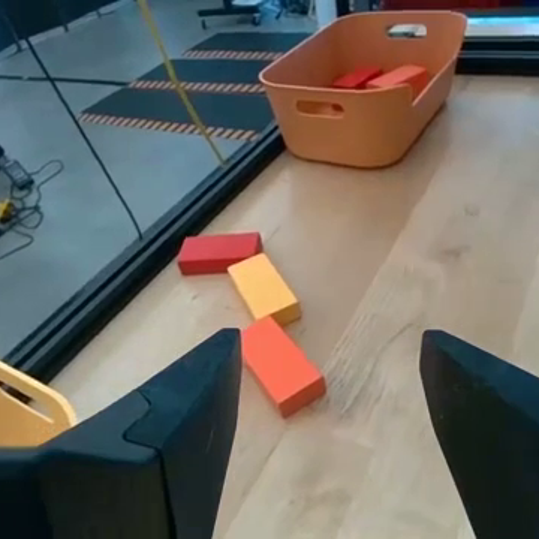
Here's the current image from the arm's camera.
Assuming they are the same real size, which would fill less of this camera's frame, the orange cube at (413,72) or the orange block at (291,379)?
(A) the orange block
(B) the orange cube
B
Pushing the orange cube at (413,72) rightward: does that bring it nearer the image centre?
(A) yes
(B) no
B
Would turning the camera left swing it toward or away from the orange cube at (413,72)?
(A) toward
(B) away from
B
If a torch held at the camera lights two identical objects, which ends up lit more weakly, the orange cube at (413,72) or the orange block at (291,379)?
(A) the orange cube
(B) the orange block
A
